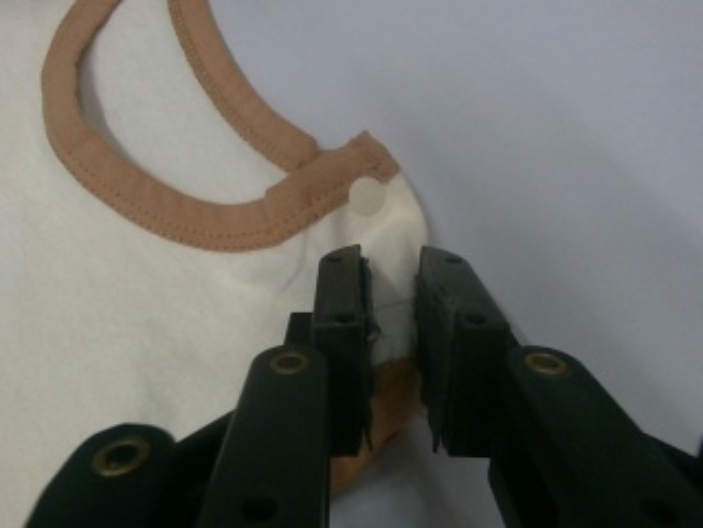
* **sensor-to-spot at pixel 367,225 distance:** 0.102m
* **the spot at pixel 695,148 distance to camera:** 0.127m
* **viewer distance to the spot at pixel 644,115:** 0.130m
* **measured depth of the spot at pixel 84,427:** 0.101m
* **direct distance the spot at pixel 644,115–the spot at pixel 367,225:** 0.087m
